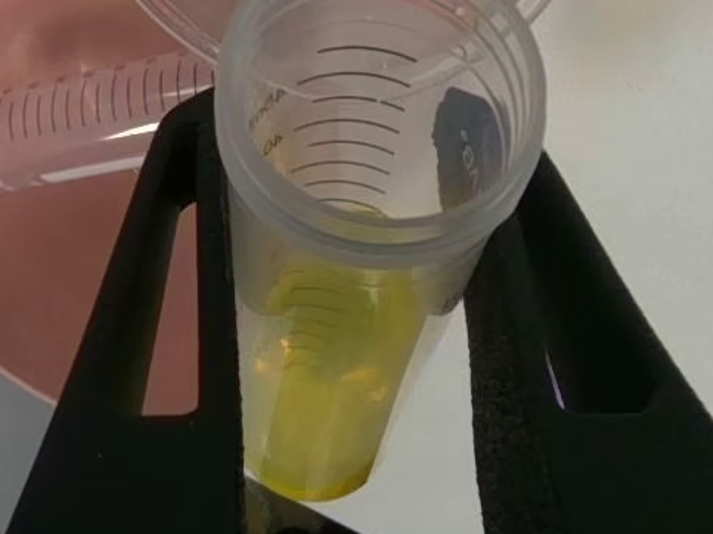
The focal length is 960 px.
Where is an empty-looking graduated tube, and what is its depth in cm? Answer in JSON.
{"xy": [56, 130], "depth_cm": 25.7}
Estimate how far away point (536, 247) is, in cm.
10.0
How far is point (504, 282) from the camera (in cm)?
9.4
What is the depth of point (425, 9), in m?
0.11
